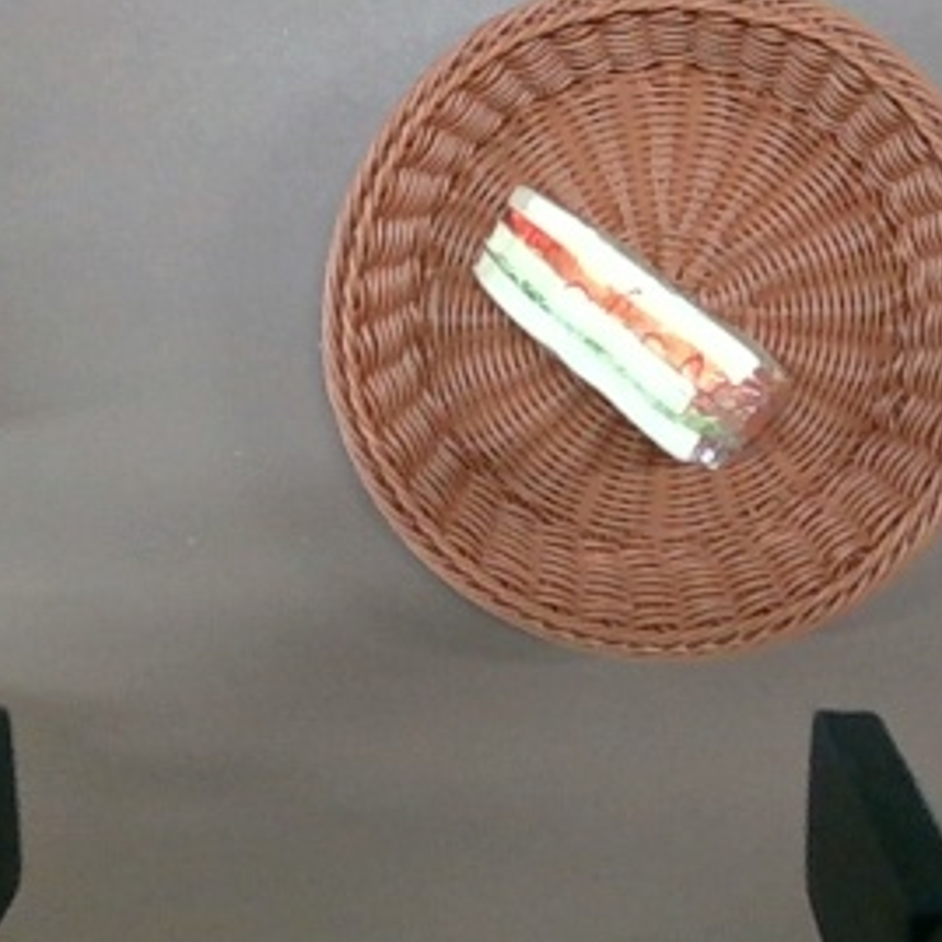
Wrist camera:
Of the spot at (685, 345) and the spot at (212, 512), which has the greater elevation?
spot at (685, 345)
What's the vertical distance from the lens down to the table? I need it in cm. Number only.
62.6
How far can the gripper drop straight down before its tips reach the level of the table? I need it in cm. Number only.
46.7
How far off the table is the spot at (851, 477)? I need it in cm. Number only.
2.3
